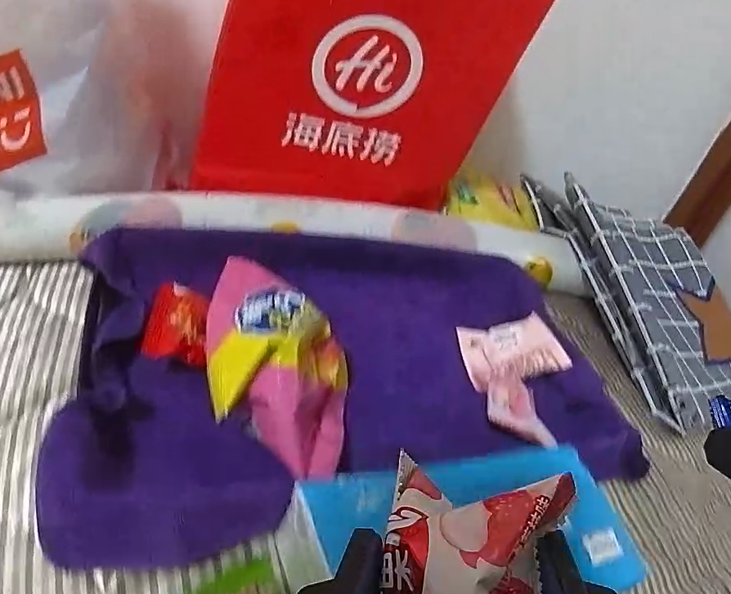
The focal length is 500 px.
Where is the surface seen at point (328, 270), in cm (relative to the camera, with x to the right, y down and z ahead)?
(-2.8, -2.0, 38.3)

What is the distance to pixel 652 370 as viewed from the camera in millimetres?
404

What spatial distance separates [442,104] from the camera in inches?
15.55

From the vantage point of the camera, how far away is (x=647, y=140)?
61.1cm

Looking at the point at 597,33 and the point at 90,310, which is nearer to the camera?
the point at 90,310

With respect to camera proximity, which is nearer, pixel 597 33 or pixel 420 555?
pixel 420 555

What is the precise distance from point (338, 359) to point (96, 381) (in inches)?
5.24

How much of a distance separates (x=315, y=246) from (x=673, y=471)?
34.1cm

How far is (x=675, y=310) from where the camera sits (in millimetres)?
504

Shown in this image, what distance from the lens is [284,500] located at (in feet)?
0.657

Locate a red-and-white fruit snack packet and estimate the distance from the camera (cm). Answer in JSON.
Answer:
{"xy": [473, 587], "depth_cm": 9.9}

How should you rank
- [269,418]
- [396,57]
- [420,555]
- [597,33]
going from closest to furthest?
[420,555] → [269,418] → [396,57] → [597,33]

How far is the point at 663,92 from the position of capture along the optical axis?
1.840 ft

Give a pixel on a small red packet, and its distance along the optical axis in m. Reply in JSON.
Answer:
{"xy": [175, 320], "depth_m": 0.271}

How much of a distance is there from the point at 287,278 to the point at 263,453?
150 mm

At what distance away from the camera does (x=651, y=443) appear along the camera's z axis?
36.0cm

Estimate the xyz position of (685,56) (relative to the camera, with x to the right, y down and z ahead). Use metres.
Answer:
(0.395, -0.355, 0.524)

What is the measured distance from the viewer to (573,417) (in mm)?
329

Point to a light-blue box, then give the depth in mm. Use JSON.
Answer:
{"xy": [359, 506], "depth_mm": 180}

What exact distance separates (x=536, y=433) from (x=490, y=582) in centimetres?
19.7
